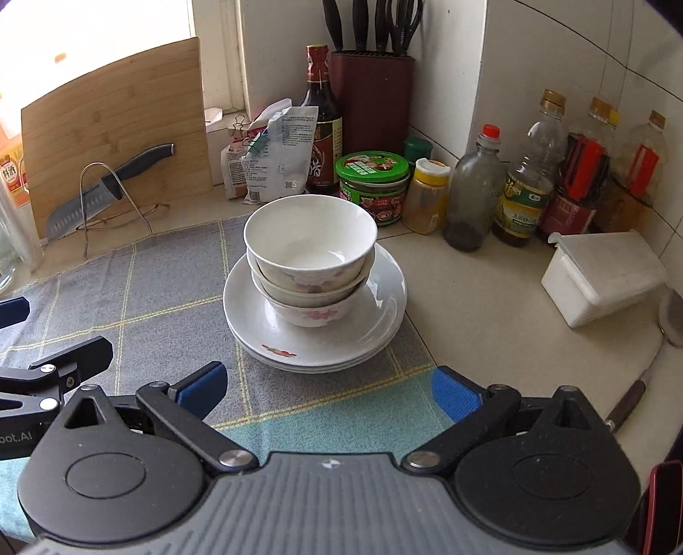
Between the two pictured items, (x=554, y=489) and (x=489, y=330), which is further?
(x=489, y=330)

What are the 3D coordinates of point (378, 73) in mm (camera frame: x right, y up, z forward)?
(71, 324, 384)

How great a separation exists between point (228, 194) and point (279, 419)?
1.274ft

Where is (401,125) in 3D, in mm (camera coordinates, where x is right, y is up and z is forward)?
(117, 276, 462)

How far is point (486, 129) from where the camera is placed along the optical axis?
0.304 metres

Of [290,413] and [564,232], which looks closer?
[290,413]

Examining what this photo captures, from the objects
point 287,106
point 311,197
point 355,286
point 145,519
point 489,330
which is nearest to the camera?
point 145,519

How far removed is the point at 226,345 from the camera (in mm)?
324

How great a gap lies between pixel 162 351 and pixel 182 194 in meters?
0.248

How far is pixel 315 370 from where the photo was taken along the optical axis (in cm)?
26.2

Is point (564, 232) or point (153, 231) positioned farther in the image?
point (153, 231)

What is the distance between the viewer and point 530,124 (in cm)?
33.2

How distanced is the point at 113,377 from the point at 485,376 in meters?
0.405

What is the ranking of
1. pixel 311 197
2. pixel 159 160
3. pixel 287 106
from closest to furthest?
pixel 311 197, pixel 159 160, pixel 287 106

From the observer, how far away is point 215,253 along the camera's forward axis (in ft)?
1.378

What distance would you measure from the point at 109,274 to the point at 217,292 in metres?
0.200

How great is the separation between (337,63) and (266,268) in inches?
14.29

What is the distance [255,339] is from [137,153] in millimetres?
351

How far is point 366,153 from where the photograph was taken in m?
0.458

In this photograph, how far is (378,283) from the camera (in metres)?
0.337

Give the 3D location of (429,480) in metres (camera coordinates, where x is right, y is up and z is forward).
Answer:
(0.018, -0.034, 0.049)

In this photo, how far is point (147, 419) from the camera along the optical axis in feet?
0.253

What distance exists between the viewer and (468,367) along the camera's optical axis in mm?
301
